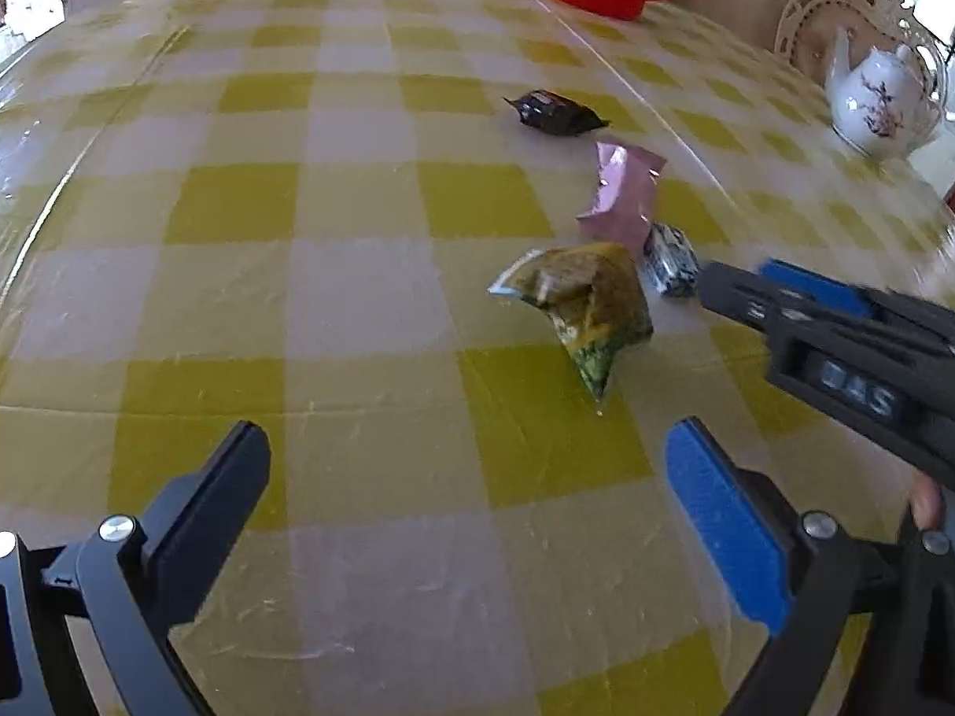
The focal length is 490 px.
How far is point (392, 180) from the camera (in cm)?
22.2
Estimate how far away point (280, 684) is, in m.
0.083
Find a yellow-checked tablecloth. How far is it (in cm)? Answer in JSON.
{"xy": [235, 260], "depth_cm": 17.2}
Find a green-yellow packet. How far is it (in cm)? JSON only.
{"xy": [585, 304], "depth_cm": 15.1}
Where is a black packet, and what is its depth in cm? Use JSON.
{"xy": [554, 112], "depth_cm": 26.9}
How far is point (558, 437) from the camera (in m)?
0.149
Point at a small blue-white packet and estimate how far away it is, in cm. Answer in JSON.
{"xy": [672, 260], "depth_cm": 20.0}
